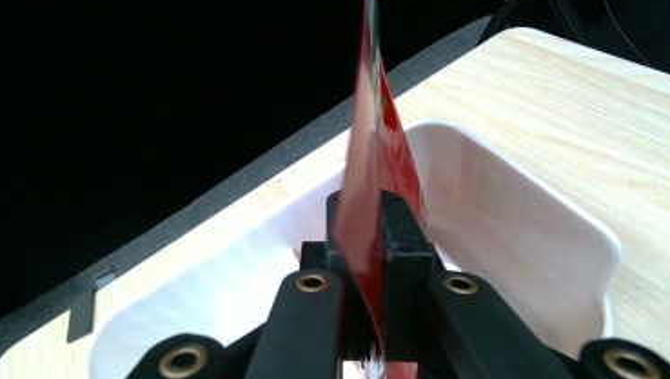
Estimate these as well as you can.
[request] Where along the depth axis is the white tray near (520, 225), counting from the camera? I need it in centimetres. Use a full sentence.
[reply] The white tray near (520, 225) appears at a camera distance of 22.1 cm.
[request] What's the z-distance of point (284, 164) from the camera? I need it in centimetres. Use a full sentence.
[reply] Point (284, 164) sits 125.4 cm from the camera.
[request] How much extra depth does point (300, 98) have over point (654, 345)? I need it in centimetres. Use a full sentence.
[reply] Point (300, 98) is more remote from the camera than point (654, 345) by 97.2 cm.
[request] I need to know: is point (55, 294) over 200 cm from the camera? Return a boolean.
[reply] false
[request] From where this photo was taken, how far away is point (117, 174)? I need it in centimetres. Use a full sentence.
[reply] Point (117, 174) appears at a camera distance of 101.9 cm.
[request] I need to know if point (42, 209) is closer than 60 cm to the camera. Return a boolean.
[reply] false
